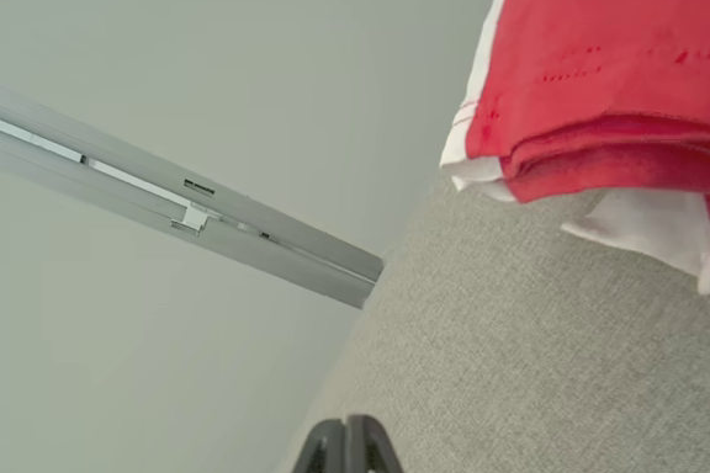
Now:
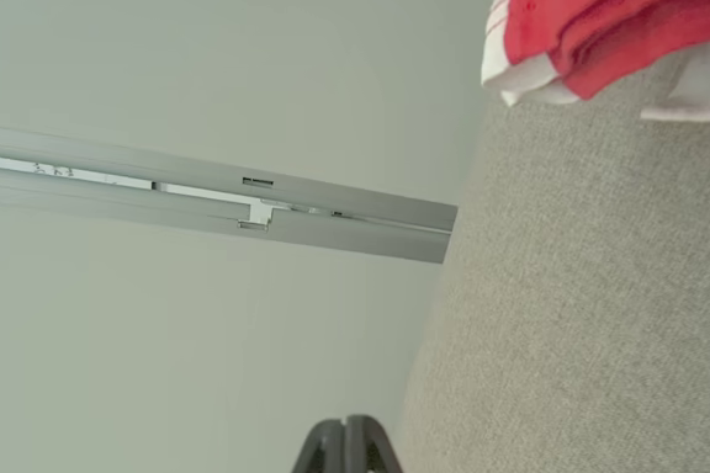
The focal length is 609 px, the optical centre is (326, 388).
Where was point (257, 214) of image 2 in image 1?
[190, 218]
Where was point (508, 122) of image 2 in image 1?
[447, 199]
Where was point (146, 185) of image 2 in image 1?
[75, 157]
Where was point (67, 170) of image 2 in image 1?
[3, 126]
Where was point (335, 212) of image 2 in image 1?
[264, 234]
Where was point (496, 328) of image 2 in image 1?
[401, 378]
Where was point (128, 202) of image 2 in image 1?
[60, 172]
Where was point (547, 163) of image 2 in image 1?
[474, 243]
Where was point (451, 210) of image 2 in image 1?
[378, 261]
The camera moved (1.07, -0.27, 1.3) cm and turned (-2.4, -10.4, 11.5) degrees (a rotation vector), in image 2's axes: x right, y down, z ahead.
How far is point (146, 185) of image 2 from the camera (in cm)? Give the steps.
Match in image 1: (75, 157)
Lens distortion: small
Without the rotation = (75, 157) rotated by (2.4, 10.4, -11.5) degrees = (153, 184)
Disparity in x = 153 - 146 = 7 px, too small to triangulate
Depth by eye ≈ 67.5 cm
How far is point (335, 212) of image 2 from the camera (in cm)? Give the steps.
Match in image 1: (264, 234)
Lens distortion: small
Without the rotation = (264, 234) rotated by (2.4, 10.4, -11.5) degrees = (342, 212)
Disparity in x = 342 - 335 = 7 px, too small to triangulate
Depth by eye ≈ 71.7 cm
